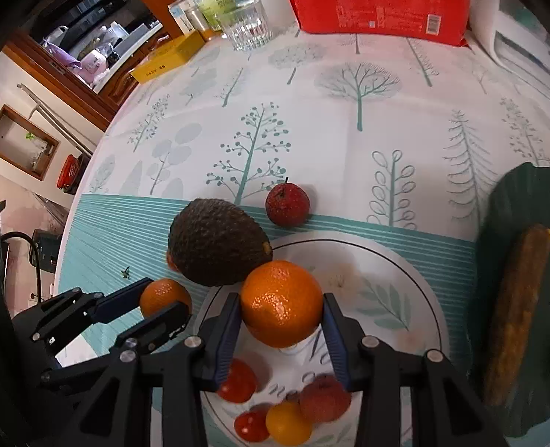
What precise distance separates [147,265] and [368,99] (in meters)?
0.289

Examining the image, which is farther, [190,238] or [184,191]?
[184,191]

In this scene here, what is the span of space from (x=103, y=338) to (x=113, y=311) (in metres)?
0.166

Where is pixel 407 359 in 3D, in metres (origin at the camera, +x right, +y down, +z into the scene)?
(0.050, 0.051, 0.063)

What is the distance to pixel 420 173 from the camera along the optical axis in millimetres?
154

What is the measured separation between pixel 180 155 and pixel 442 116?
0.295m

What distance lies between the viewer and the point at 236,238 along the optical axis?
0.137m

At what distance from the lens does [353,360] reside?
64mm

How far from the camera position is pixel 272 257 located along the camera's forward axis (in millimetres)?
155

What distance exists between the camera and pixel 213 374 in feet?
0.199

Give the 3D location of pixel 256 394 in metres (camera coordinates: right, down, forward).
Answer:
(-0.015, 0.130, 0.136)

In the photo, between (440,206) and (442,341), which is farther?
(440,206)

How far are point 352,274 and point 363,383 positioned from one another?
95 millimetres

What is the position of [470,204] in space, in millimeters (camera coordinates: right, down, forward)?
(158, -19, 132)

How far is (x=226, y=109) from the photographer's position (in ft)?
0.822

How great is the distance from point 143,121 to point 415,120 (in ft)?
1.346

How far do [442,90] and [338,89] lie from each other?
12.6cm

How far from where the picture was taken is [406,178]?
6.16 inches

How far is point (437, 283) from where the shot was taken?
12.5cm

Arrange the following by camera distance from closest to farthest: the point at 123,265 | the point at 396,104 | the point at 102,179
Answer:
the point at 396,104, the point at 123,265, the point at 102,179

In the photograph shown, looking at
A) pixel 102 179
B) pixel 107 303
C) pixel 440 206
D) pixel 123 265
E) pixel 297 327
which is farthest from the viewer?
pixel 102 179

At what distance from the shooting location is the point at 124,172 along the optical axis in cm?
28.8

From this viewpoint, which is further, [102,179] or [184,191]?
[102,179]
